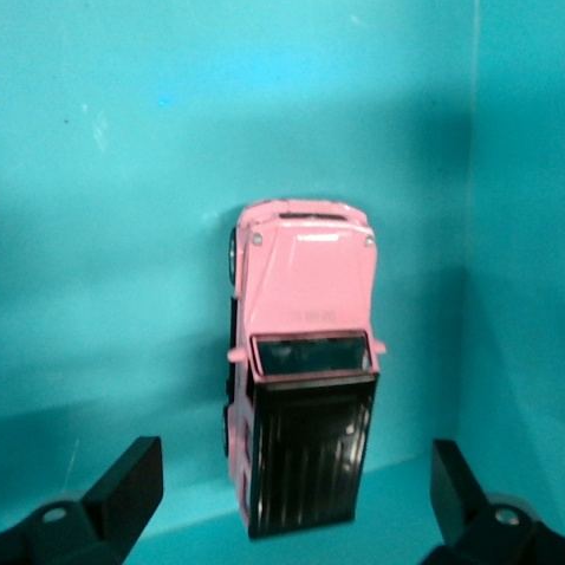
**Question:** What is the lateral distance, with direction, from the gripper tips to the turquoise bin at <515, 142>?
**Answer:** It comes to 7.8cm right.

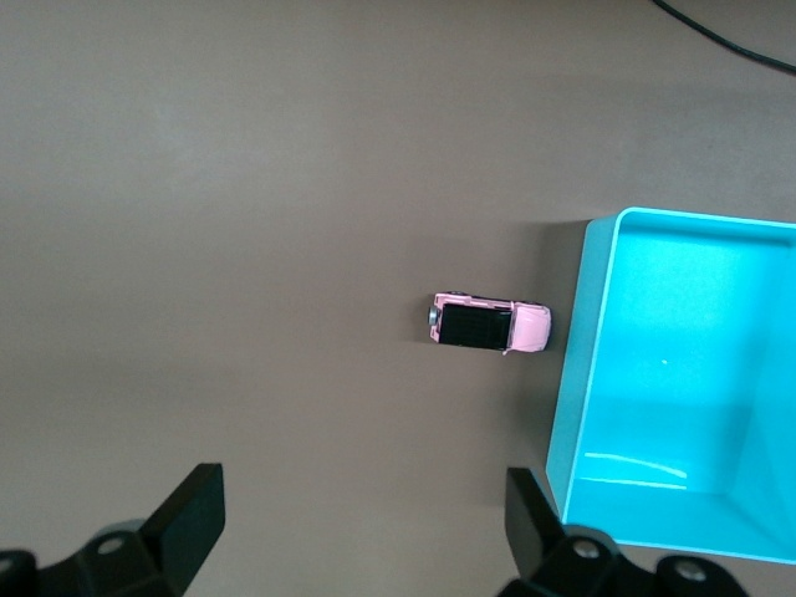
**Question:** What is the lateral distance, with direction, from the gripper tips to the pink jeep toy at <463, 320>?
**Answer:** It comes to 7.7cm right.

